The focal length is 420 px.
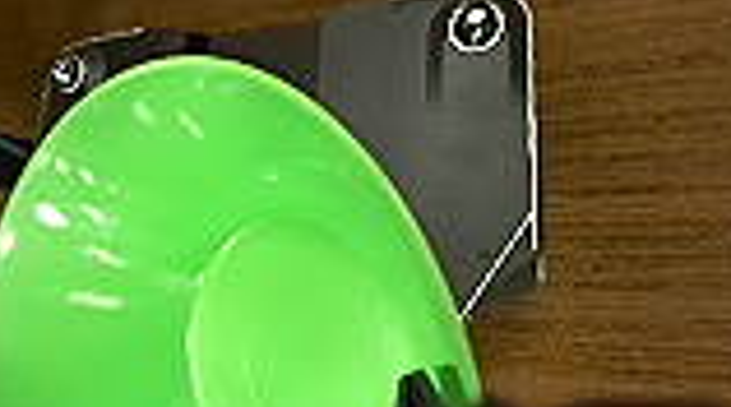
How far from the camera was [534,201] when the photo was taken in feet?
1.303

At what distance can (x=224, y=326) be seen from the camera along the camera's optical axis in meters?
0.183

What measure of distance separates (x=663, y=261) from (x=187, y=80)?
2.249 ft

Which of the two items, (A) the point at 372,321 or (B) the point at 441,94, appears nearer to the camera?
(A) the point at 372,321

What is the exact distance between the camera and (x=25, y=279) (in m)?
0.173

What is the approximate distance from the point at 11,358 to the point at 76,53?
22.84 inches

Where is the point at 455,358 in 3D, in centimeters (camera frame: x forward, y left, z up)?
(11.5, -2.5, -4.3)

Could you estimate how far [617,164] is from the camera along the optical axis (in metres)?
0.622

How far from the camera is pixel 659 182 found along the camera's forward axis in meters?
0.606

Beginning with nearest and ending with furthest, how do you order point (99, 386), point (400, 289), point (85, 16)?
point (400, 289) → point (99, 386) → point (85, 16)

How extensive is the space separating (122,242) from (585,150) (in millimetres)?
641

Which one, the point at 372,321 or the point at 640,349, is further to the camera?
the point at 640,349

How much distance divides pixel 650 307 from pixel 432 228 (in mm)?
419

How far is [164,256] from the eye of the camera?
0.617 feet

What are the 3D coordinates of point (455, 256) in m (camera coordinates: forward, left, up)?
(0.405, -0.087, -0.052)

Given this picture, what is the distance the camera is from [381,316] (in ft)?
0.504

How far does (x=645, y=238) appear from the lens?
0.610 meters

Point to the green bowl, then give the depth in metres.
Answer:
[215, 256], 0.193 metres
